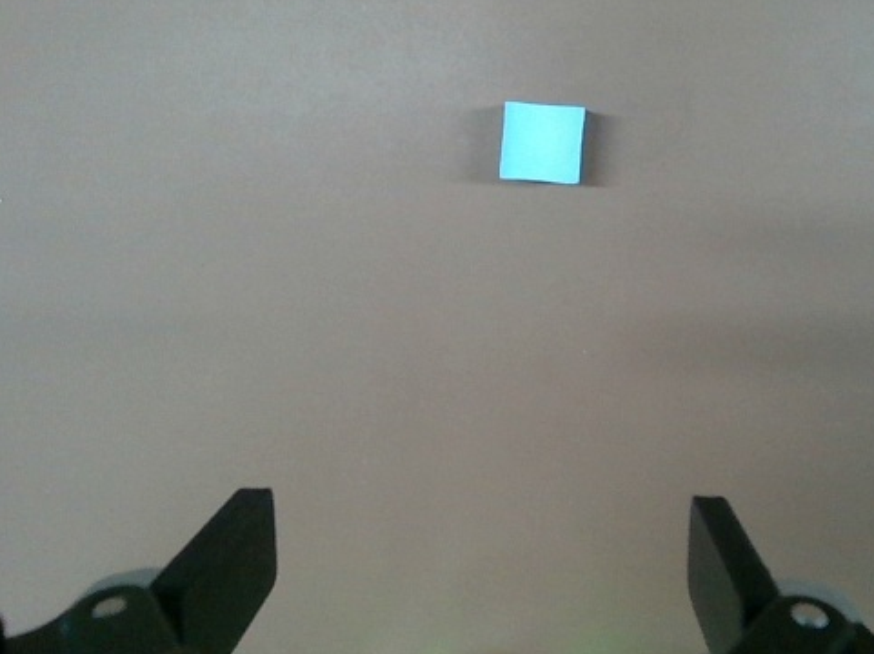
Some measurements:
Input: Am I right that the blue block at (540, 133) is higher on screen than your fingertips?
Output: Yes.
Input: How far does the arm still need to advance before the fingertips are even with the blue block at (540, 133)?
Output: About 37.9cm.
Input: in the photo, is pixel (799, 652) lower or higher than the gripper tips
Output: Pixel (799, 652) is lower in the photo.
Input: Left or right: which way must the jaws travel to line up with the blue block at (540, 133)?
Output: Confirmed: right.
